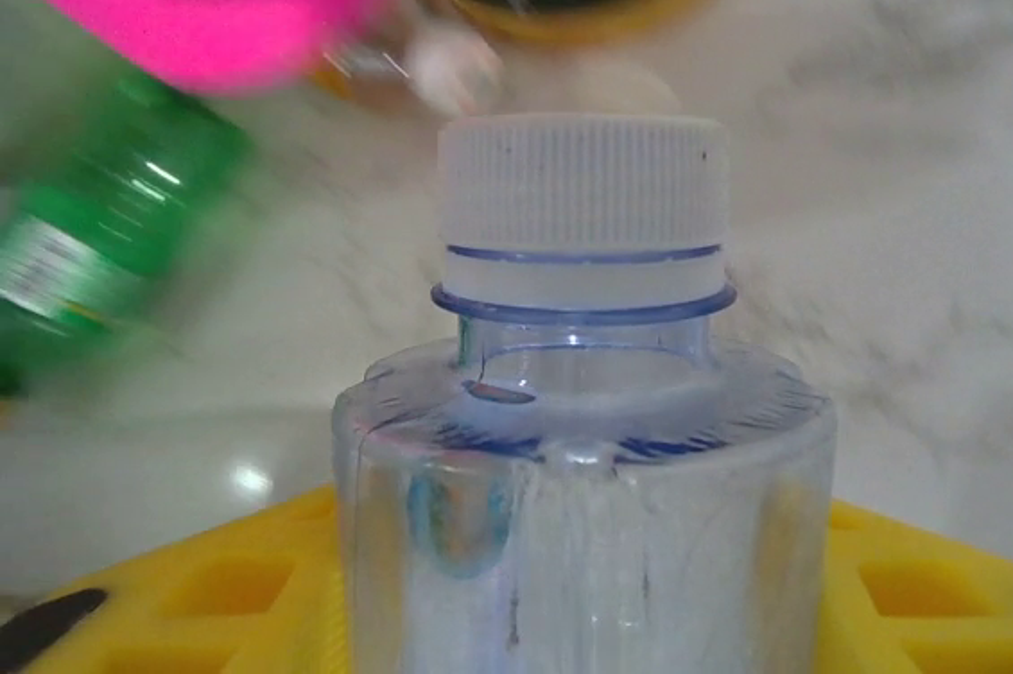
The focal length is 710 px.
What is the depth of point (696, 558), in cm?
5.6
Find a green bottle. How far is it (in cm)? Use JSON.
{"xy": [97, 226], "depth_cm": 27.0}
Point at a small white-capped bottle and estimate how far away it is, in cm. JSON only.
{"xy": [583, 481], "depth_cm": 5.5}
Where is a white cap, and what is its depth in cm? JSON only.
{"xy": [571, 212], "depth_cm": 7.0}
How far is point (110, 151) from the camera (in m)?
0.275
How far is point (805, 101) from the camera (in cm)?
26.0
